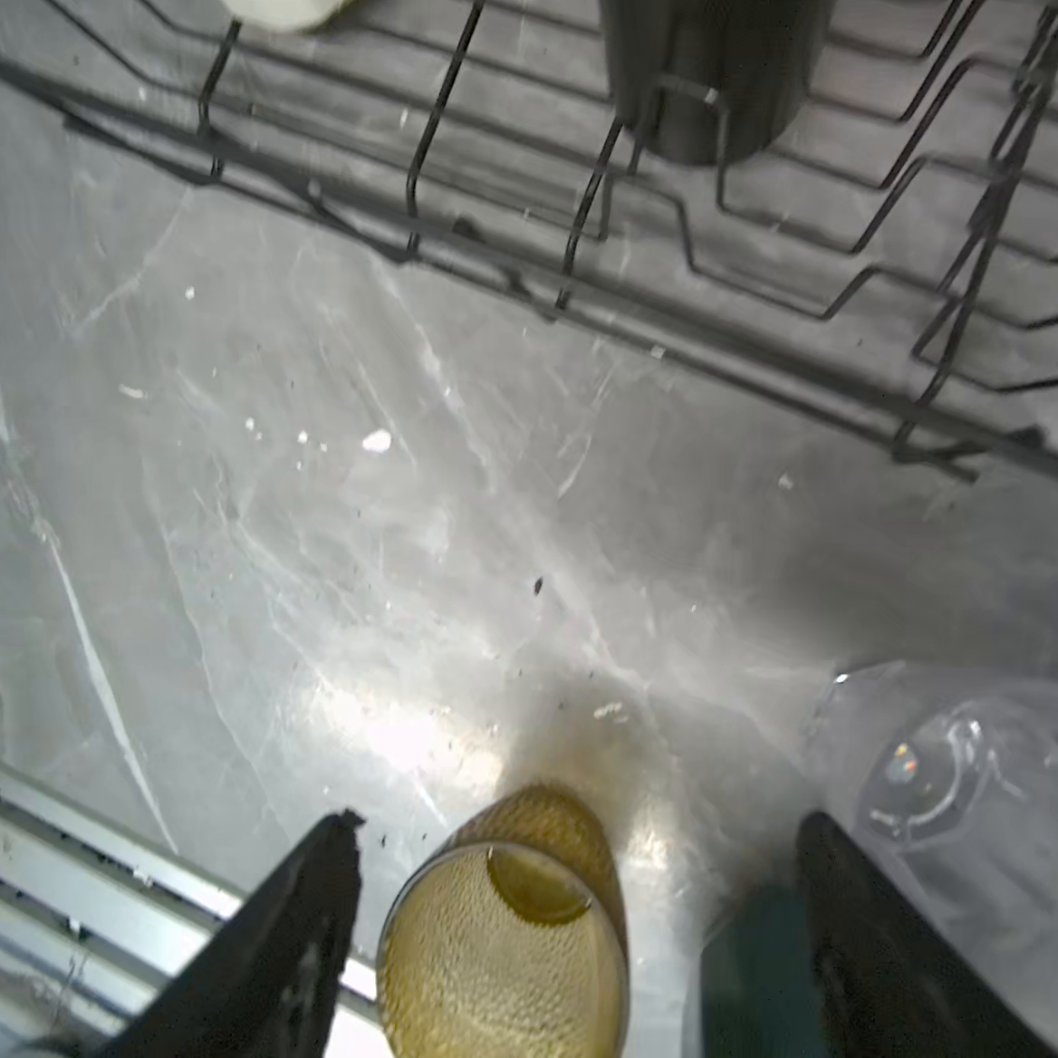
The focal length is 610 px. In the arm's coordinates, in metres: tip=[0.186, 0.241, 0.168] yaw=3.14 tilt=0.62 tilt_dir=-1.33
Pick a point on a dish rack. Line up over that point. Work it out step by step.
Dish rack: pixel (423, 127)
Spot straight below the gripper: (630, 679)
Error right in the image ≈ -0.089 m
Error up in the image ≈ 0.234 m
Image right, in the arm's axes = (cos(yaw), sin(yaw)) = (cos(3.14), sin(3.14)) = (-1.000, 0.002)
Image up, in the arm's axes = (-sin(yaw), cos(yaw)) = (-0.002, -1.000)
Move = error right × image right + error up × image up = -0.089 × (-1.000, 0.002) + 0.234 × (-0.002, -1.000) = (0.089, -0.234) m
Target = tip + move = (0.186, 0.241) + (0.089, -0.234) = (0.275, 0.007) m
Length of the move = √(0.089² + (-0.234)²) = 0.250 m
Lined up before the move (within 0.02 m)? 0.250 ≥ 0.02, so no
